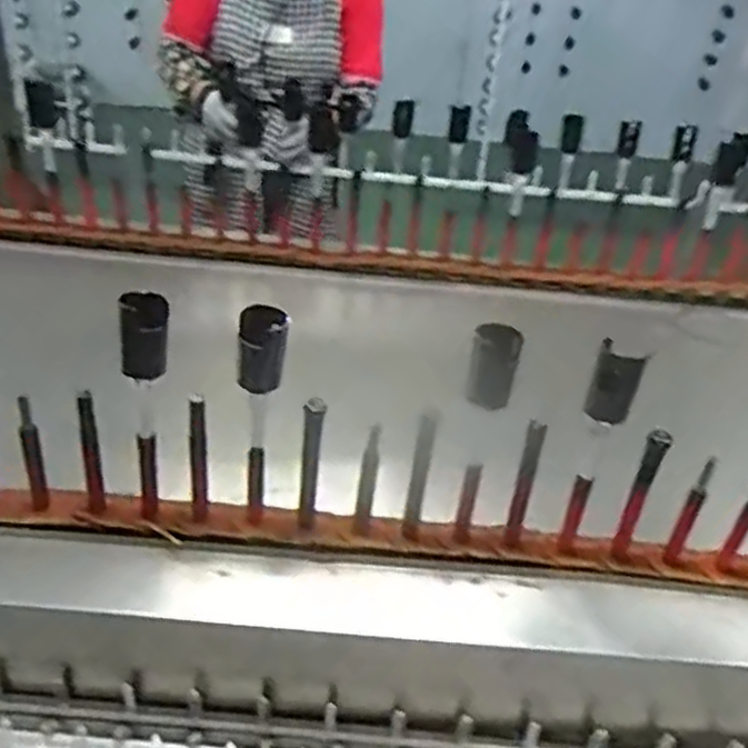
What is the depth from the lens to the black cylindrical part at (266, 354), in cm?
72.0
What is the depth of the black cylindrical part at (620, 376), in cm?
73.3
